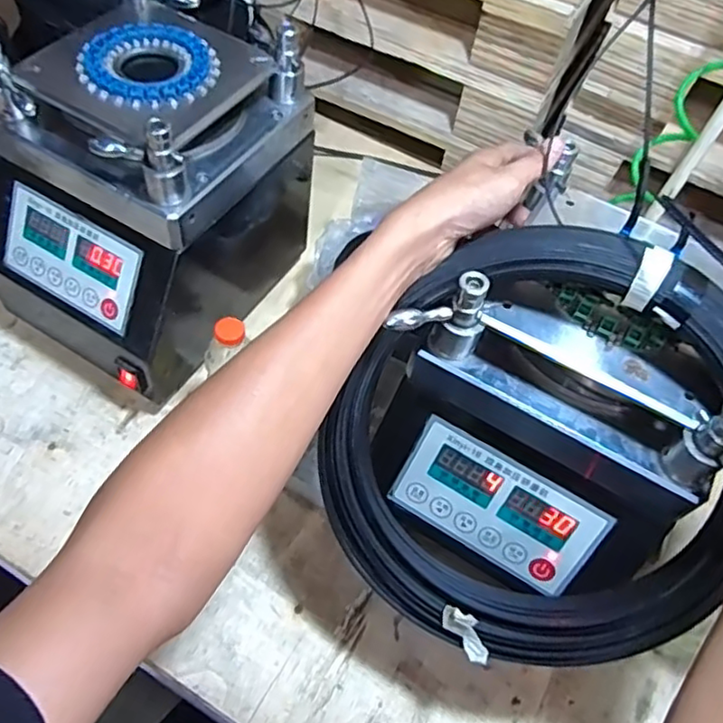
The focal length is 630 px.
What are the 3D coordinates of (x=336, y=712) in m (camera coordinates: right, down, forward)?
(-0.021, 0.300, 0.523)

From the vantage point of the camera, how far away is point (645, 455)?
429 millimetres

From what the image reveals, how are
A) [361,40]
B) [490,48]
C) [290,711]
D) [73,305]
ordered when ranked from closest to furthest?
[290,711] → [73,305] → [490,48] → [361,40]

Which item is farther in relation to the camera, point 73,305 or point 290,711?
point 73,305

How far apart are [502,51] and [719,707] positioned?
33.76 inches

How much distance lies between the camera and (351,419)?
461 millimetres

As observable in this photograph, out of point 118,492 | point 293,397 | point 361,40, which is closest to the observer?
point 118,492

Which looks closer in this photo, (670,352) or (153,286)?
(670,352)

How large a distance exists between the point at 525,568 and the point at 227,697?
0.898 feet

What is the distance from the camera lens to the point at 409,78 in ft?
3.608

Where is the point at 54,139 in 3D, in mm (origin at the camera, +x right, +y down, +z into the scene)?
(-275, -198, 558)

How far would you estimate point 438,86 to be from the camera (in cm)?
109.2

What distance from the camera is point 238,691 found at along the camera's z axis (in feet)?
1.713

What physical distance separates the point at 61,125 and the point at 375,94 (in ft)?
2.098

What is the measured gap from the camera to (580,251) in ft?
1.323

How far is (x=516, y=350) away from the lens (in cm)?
48.1

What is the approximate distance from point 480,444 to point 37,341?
525 millimetres

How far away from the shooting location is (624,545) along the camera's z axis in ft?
1.514

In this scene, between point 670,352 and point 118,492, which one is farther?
point 670,352

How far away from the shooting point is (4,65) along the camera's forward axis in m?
0.512

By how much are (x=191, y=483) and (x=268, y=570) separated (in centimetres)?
30.4

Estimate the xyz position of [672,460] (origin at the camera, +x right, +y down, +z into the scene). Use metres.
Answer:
(0.203, 0.065, 0.417)

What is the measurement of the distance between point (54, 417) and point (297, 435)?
408 millimetres
